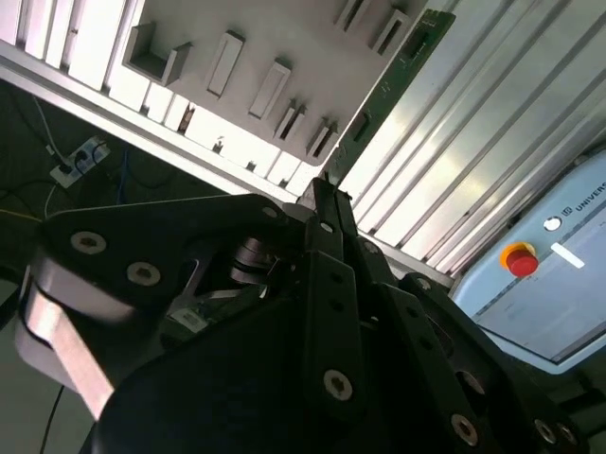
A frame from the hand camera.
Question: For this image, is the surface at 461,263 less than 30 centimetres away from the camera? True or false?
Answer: false

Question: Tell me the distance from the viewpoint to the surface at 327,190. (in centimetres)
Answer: about 15.9 centimetres

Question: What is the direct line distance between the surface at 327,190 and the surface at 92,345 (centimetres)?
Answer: about 11.0 centimetres

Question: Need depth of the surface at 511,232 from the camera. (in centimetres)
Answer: about 40.4 centimetres

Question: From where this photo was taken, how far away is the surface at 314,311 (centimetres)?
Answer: about 7.9 centimetres

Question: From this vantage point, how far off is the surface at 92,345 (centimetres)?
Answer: about 6.7 centimetres

